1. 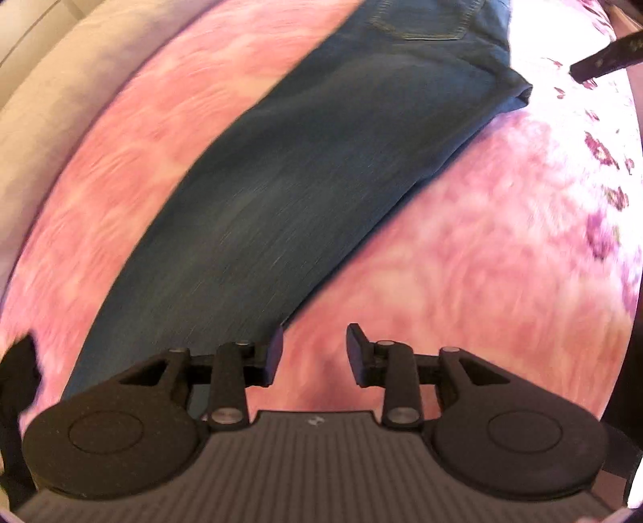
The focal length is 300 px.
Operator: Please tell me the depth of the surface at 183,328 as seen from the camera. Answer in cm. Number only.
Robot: 24.4
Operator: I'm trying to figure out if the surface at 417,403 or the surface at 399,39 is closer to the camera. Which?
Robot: surface at 417,403
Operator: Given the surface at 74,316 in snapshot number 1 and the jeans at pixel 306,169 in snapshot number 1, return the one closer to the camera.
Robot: jeans at pixel 306,169 in snapshot number 1
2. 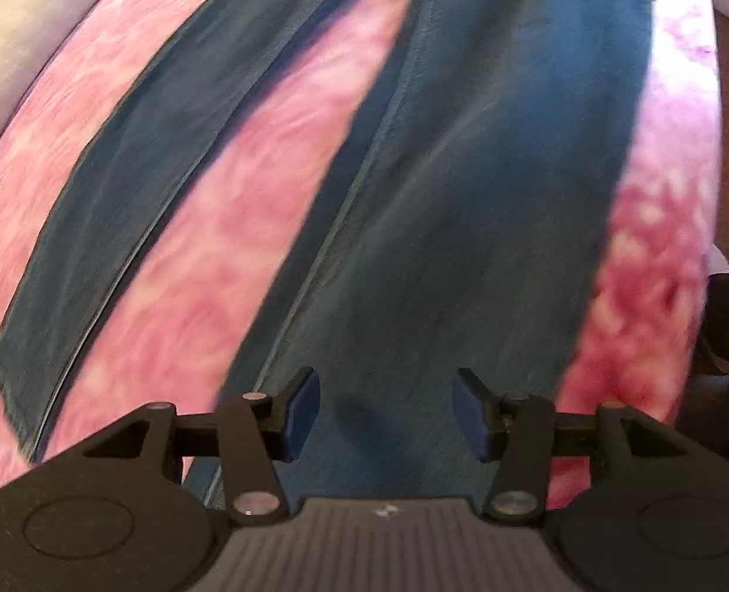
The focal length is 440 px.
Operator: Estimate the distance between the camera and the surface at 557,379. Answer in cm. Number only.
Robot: 17.7
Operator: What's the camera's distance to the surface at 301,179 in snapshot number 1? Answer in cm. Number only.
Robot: 25.0
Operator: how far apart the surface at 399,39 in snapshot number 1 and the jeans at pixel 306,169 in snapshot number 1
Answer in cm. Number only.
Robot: 21.0
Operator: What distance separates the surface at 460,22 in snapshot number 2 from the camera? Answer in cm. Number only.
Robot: 25.4
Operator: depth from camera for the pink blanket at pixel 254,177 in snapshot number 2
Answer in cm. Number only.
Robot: 27.2
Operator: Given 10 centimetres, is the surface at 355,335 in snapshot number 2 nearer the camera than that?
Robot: No
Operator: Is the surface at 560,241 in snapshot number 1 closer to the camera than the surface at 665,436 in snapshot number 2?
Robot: No
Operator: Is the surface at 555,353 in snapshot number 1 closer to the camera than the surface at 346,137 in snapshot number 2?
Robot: Yes
